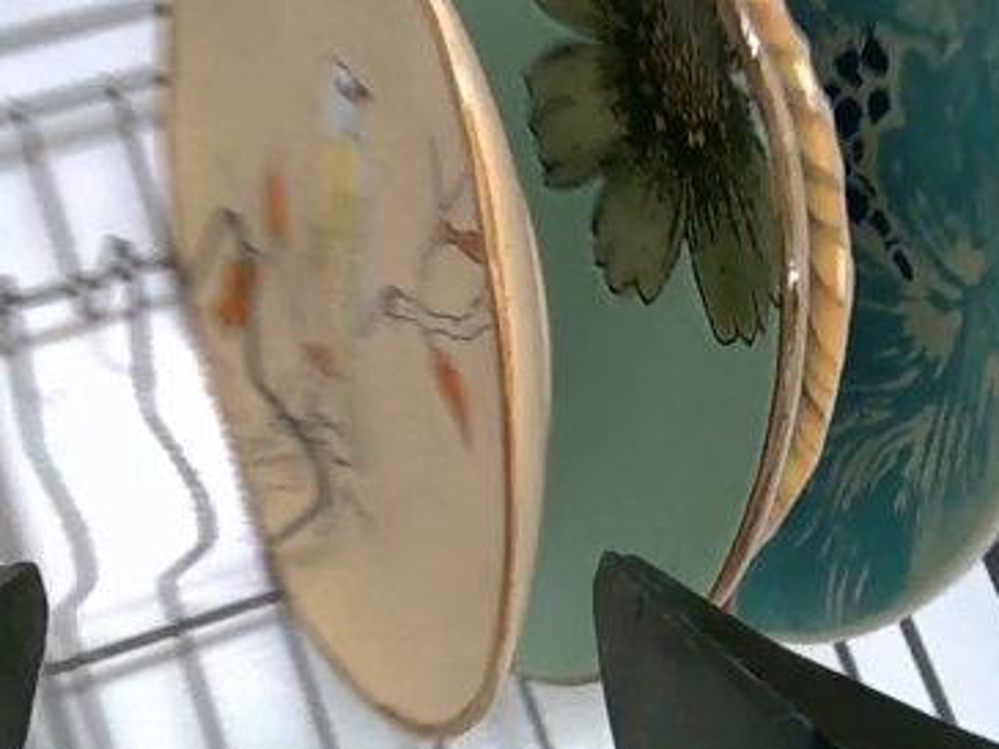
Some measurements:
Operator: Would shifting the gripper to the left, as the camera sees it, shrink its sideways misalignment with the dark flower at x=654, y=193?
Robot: no
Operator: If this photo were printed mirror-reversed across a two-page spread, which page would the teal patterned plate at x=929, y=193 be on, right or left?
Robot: left
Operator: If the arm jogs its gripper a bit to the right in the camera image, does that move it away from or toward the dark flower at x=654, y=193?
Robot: toward
